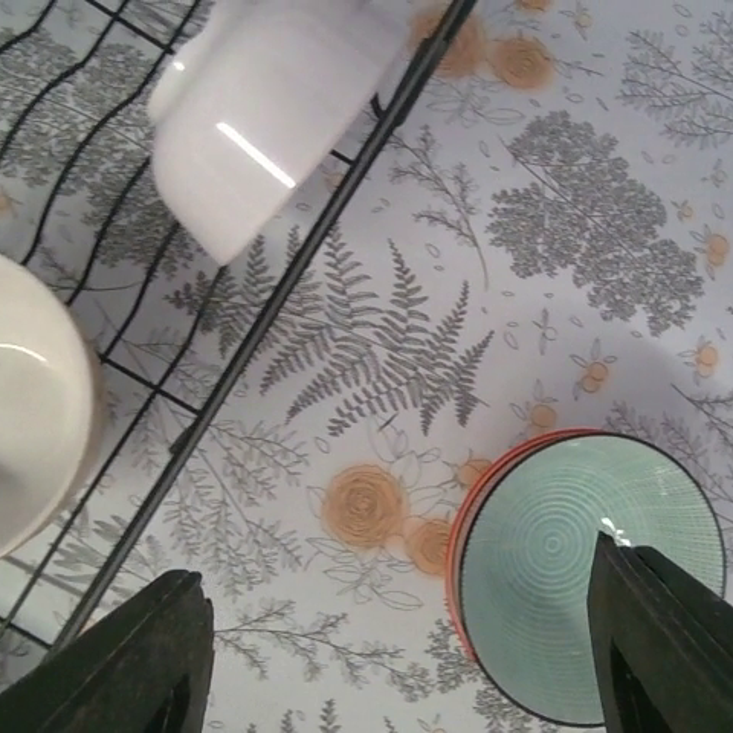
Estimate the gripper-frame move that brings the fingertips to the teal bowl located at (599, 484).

Right 8.9 cm, down 9.8 cm, forward 17.2 cm.

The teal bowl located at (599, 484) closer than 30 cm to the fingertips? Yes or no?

Yes.

